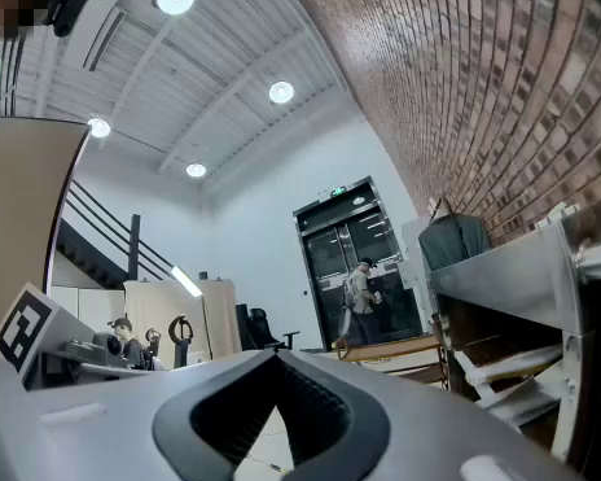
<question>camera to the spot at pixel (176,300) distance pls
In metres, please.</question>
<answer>approximately 2.77 m</answer>
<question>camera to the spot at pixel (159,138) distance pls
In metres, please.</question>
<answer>approximately 4.33 m</answer>
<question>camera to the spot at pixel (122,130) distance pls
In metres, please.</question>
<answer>approximately 3.58 m</answer>
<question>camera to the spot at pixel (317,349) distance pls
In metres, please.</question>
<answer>approximately 3.91 m</answer>
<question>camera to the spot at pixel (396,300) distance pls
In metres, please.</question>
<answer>approximately 3.50 m</answer>
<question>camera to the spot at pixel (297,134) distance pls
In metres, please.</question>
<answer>approximately 5.09 m</answer>
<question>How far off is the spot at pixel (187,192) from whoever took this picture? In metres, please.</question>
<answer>approximately 5.80 m</answer>
